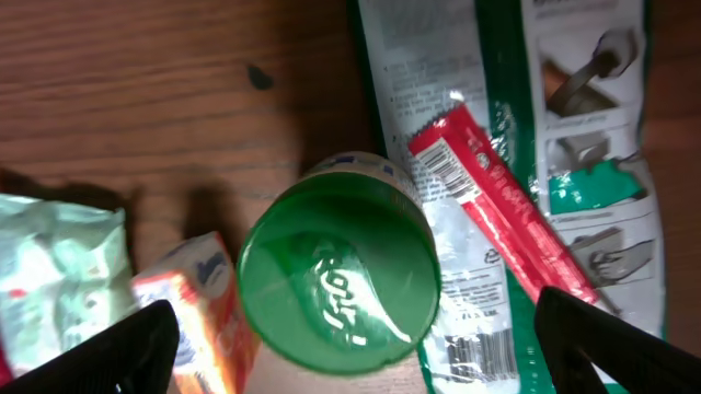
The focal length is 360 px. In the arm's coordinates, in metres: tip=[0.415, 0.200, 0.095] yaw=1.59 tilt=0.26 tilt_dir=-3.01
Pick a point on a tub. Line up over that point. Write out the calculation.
Tub: at (341, 273)
Spot straight below the gripper: (347, 300)
Error right in the picture ~ -0.003 m
Error up in the picture ~ 0.009 m
Picture right, in the arm's axes = (cos(yaw), sin(yaw)) = (cos(1.59), sin(1.59)) = (-0.019, 1.000)
Picture up, in the arm's axes = (-sin(yaw), cos(yaw)) = (-1.000, -0.019)
Move = error right * picture right + error up * picture up = -0.003 * (-0.019, 1.000) + 0.009 * (-1.000, -0.019) = (-0.009, -0.003) m
Target = tip + move = (0.415, 0.200) + (-0.009, -0.003) = (0.406, 0.197) m
Distance to move = sqrt((-0.009)**2 + (-0.003)**2) = 0.009 m
Lined up already (within 0.02 m)? 0.009 < 0.02, so yes
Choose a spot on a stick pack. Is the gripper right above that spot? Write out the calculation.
Stick pack: at (498, 208)
Spot straight below the gripper: (347, 300)
Error right in the picture ~ 0.069 m
Error up in the picture ~ 0.016 m
Picture right, in the arm's axes = (cos(yaw), sin(yaw)) = (cos(1.59), sin(1.59)) = (-0.019, 1.000)
Picture up, in the arm's axes = (-sin(yaw), cos(yaw)) = (-1.000, -0.019)
Move = error right * picture right + error up * picture up = 0.069 * (-0.019, 1.000) + 0.016 * (-1.000, -0.019) = (-0.017, 0.069) m
Target = tip + move = (0.415, 0.200) + (-0.017, 0.069) = (0.398, 0.269) m
Distance to move = sqrt((-0.017)**2 + 0.069**2) = 0.071 m
Lined up (within 0.02 m)? 0.071 >= 0.02, so no
